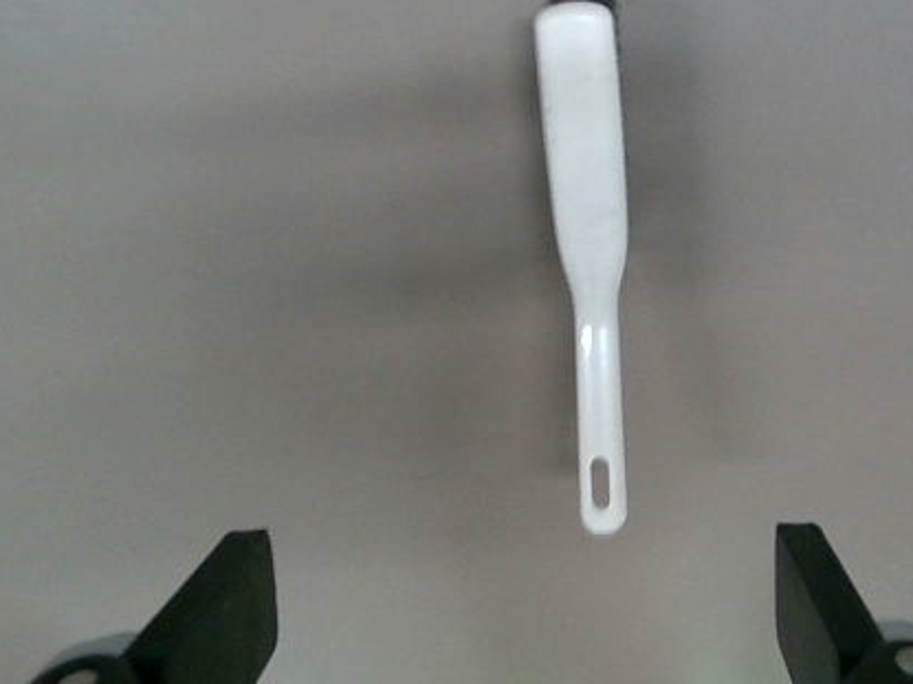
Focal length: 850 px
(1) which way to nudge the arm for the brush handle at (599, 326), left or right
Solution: Right
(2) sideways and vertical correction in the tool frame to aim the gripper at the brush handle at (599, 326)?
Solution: Right by 0.023 m; down by 0.029 m
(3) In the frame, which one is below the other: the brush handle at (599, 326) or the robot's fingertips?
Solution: The robot's fingertips
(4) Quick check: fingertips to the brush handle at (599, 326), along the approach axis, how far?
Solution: 0.306 m
